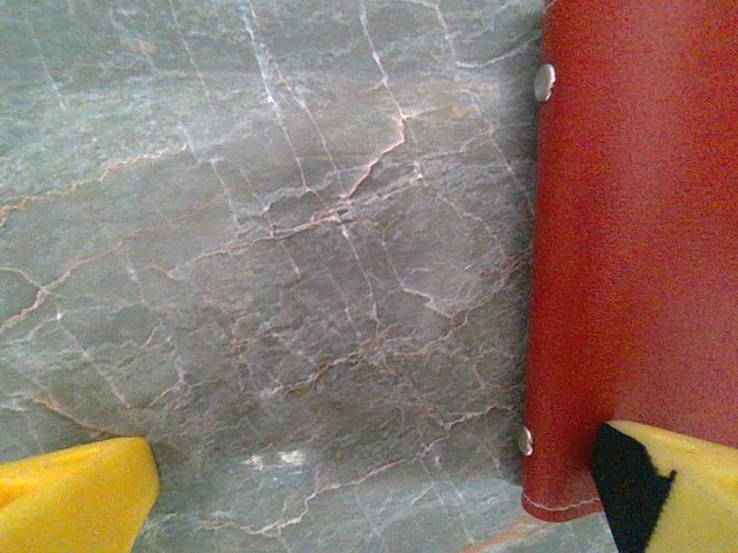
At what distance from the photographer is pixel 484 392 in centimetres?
10.0

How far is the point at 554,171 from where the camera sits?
0.08 m

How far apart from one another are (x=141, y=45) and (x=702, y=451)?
0.396 feet

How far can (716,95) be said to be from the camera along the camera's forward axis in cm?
8.2

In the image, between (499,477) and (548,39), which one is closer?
(548,39)

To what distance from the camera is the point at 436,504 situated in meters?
0.10

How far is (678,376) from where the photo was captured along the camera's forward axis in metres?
0.10

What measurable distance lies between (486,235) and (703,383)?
0.187 feet

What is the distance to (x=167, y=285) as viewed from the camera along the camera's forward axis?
0.292 ft

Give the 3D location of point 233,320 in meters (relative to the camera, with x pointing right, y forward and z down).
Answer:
(-0.026, 0.092, 0.009)

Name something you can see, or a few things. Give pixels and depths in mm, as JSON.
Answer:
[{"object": "card holder", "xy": [634, 230], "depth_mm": 85}]

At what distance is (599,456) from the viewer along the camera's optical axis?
91mm

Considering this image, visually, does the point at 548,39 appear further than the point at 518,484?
No

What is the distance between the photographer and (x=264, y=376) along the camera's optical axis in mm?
94

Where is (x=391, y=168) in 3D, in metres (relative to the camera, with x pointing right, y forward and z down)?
(0.006, 0.090, -0.022)

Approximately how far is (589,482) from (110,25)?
0.13 m

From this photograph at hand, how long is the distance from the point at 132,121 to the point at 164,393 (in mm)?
54
